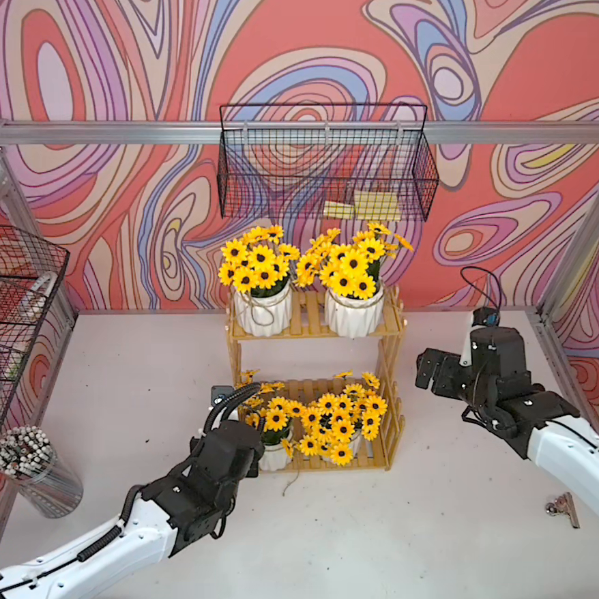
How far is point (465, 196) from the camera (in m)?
1.04
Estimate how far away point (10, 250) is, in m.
0.98
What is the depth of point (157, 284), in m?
1.20
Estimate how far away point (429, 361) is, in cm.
78.0
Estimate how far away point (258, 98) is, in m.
0.90
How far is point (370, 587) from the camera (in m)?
0.83
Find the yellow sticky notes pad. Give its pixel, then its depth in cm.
(385, 206), 84.7 cm
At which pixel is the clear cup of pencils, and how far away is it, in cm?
(24, 454), 77.1 cm
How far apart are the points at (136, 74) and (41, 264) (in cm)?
36.9
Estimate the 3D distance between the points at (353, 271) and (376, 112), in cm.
42.8
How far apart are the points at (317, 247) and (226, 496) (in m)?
0.36
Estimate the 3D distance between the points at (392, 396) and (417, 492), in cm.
19.0
